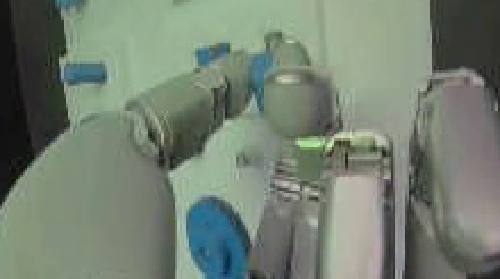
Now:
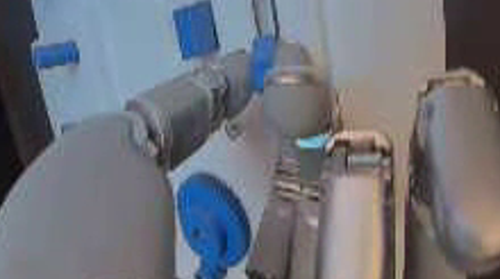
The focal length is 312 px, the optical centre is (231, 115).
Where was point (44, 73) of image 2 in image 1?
[70, 88]
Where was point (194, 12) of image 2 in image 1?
[214, 51]
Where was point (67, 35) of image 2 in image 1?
[96, 56]
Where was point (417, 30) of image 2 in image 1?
[407, 87]
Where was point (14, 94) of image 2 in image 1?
[38, 103]
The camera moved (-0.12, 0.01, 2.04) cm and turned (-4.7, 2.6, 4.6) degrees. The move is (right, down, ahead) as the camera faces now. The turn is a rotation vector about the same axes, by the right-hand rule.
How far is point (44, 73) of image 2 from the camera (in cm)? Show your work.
Same point in image 1: (70, 88)
Lens distortion: too large to triangulate
Depth: about 28.5 cm
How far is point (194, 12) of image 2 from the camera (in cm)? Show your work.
Same point in image 1: (214, 51)
Lens distortion: too large to triangulate
Depth: about 14.5 cm
